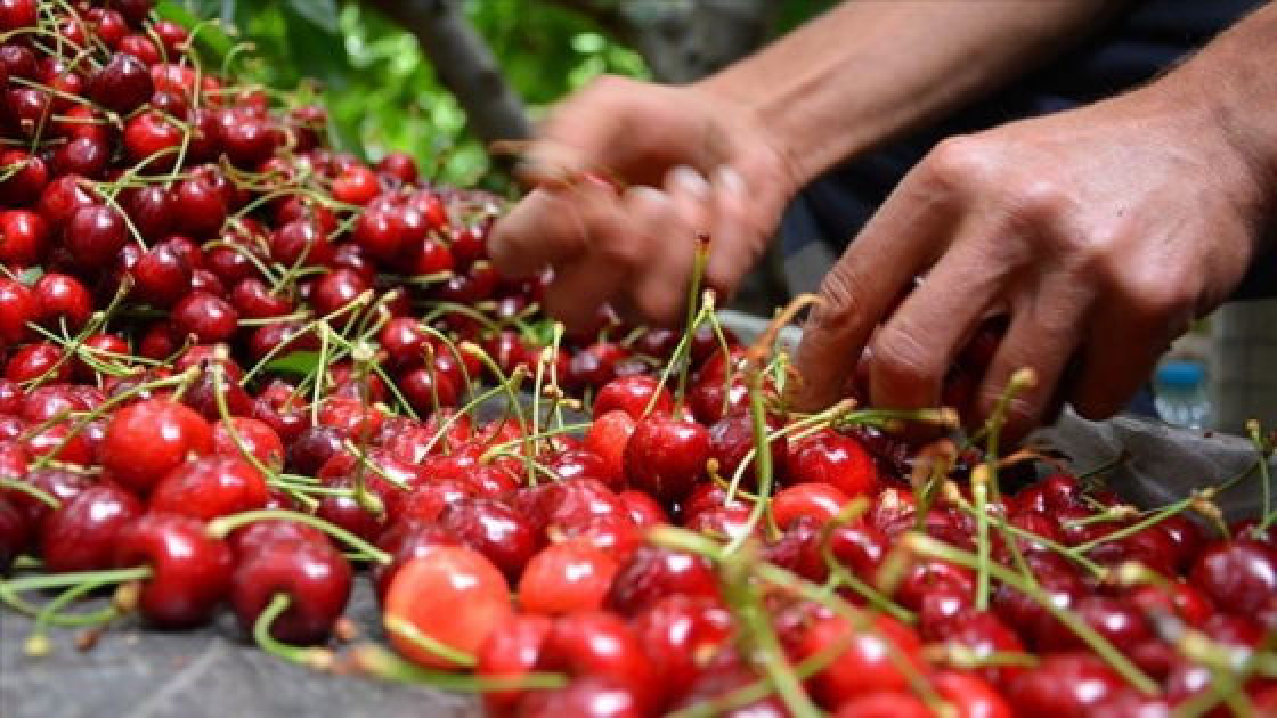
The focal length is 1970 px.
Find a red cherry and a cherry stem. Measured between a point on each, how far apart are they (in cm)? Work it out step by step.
Red cherry: at (445, 605), depth ≈ 34.2 cm
Cherry stem: at (1036, 596), depth ≈ 32.3 cm
Gap in the image plane ≈ 9.9 cm
Depth gap = 34.2 - 32.3 = 1.9 cm
Distance = √(gap in the image plane² + depth gap²) = √(9.9² + 1.9²) = 10.1 cm
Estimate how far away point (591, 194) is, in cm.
47.5
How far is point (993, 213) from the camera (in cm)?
41.0
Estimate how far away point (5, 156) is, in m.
0.497
